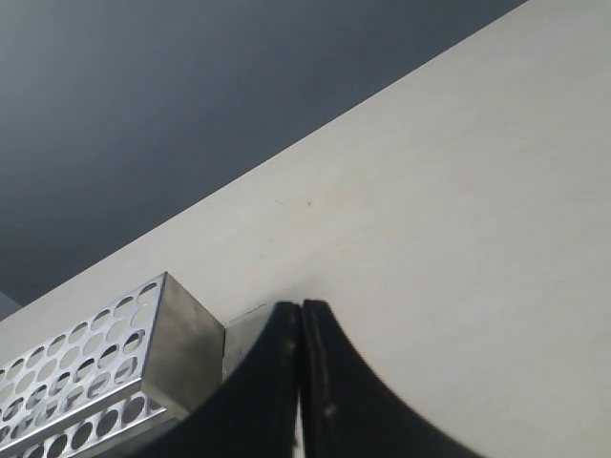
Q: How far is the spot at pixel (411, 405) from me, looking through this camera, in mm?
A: 290 mm.
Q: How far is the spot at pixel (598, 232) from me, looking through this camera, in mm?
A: 310 mm.
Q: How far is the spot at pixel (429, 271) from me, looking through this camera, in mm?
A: 362 mm.
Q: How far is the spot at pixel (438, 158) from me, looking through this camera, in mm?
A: 465 mm.
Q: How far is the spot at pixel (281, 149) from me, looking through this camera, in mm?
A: 997 mm.
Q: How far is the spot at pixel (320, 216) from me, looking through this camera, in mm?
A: 503 mm.
